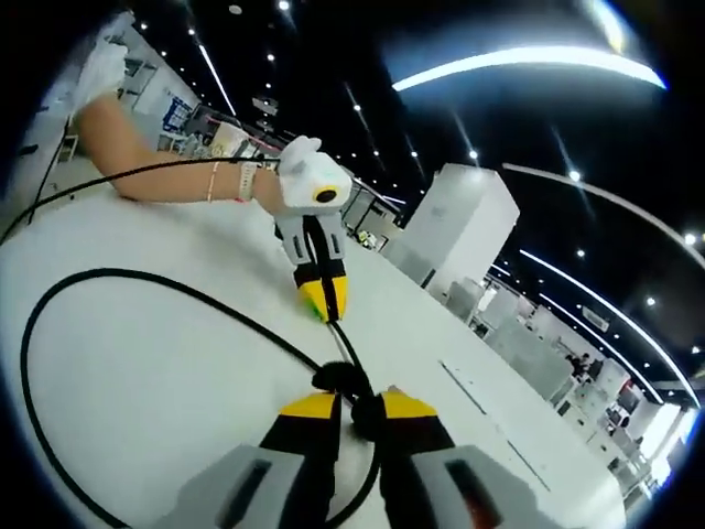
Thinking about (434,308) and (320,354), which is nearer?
(320,354)

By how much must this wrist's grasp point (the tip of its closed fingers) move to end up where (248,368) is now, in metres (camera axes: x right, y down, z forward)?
(-0.084, 0.004, 0.010)

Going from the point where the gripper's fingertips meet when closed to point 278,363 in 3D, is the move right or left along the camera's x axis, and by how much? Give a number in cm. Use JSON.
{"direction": "left", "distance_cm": 7.0}

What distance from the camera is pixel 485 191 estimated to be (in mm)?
2565

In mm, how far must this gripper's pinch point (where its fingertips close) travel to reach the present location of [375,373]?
105

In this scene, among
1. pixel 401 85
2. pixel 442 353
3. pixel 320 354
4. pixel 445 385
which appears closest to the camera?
pixel 320 354

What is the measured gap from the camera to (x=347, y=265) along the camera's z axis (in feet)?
2.115

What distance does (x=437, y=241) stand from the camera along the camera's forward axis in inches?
116.94

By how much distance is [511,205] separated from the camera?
2.856m

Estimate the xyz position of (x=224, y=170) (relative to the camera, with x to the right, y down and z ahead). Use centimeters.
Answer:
(-17.6, -14.9, 24.9)

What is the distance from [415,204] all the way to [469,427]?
3900 millimetres

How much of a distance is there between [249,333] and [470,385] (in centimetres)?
34.4

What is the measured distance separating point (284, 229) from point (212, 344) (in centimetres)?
15.8

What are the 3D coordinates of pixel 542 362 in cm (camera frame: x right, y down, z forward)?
(77.0, 33.3, 68.5)

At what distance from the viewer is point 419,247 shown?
3.197 m

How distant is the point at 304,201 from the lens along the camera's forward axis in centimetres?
23.3

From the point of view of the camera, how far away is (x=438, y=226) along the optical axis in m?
3.035

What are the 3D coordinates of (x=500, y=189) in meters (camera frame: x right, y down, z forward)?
(2.044, -1.303, 2.626)

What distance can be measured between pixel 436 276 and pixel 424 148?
2.582 m

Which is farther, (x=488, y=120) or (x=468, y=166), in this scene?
(x=468, y=166)

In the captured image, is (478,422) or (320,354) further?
(478,422)

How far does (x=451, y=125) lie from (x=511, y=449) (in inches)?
146.96

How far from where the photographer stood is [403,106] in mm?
2834

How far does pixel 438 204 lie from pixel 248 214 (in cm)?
317.1

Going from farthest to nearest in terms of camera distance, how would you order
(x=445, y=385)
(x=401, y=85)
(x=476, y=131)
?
(x=476, y=131) > (x=401, y=85) > (x=445, y=385)

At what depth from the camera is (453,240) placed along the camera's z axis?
2.772 metres

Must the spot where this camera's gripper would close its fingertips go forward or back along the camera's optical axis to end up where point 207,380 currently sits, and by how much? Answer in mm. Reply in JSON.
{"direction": "back", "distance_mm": 21}
